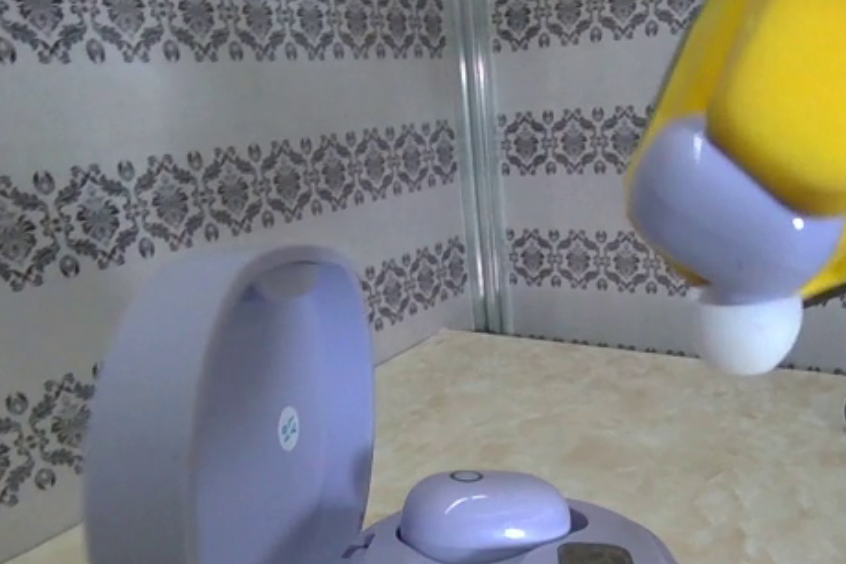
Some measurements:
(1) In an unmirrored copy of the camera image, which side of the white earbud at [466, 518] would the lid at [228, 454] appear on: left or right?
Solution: left
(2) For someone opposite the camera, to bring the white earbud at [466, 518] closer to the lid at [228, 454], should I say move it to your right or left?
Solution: right
